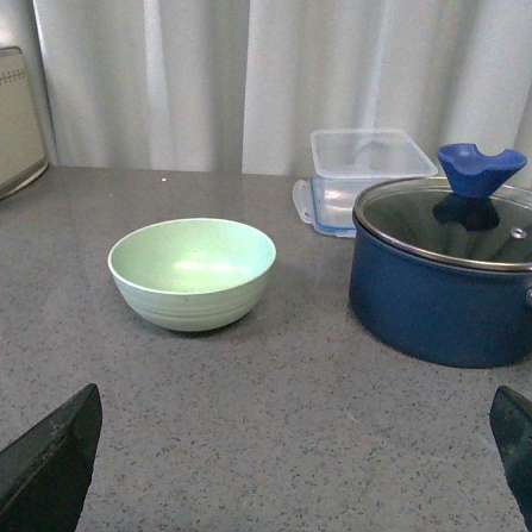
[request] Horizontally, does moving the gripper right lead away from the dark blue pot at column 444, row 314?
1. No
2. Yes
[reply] 1
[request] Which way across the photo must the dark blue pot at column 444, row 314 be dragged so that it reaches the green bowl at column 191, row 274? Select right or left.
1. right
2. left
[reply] 2
